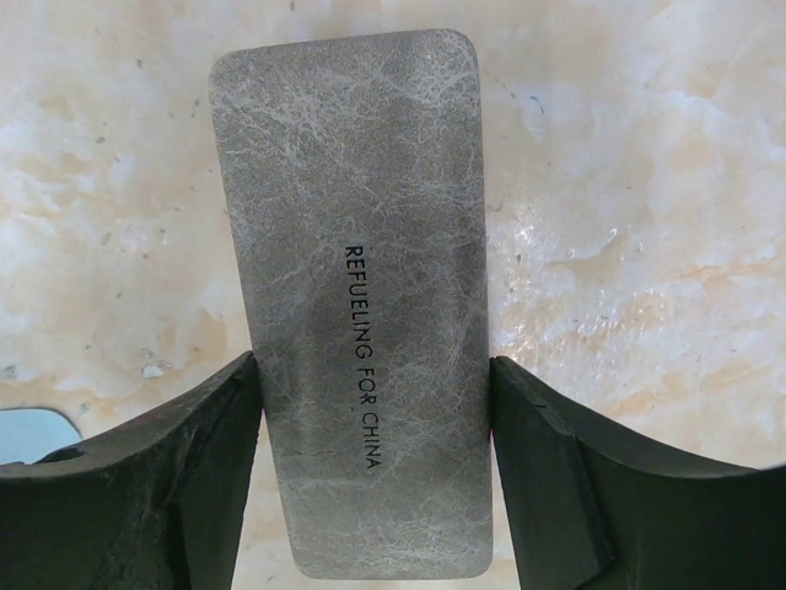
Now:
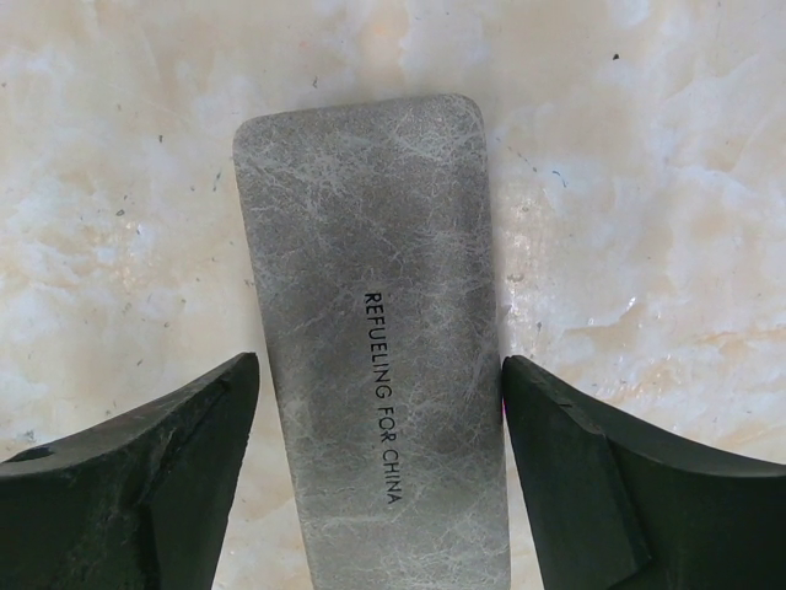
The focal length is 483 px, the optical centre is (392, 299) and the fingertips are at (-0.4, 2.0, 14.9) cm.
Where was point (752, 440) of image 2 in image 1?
[737, 380]
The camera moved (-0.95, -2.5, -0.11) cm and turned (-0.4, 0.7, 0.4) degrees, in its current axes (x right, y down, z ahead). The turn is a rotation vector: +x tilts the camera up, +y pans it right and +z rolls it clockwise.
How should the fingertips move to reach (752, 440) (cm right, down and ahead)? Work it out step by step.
Same point in image 1: (737, 380)
Lens distortion: small
Corrected for the turn = (737, 380) rotated by (0.4, -0.7, -0.4) degrees = (728, 373)
Disparity in y = 373 − 440 = -67 px
Pixels from centre = 373 − 299 = 74 px
Depth = (focal length × move down − pixels from centre × move ahead) / disparity = (483 × (-2.5) − 74 × (-0.11)) / (-67) = (-1207.5 − (-8.14)) / (-67) = -1199.36 / (-67) = 17.9 cm
Right of the camera ≈ 13.5 cm
Down from the camera ≈ 5.3 cm
Offset = (right, down, depth) − fingertips = (13.5, 5.3, 17.9) − (-0.4, 2.0, 14.9) = (13.9, 3.3, 3.0) cm
Between the fingers? no
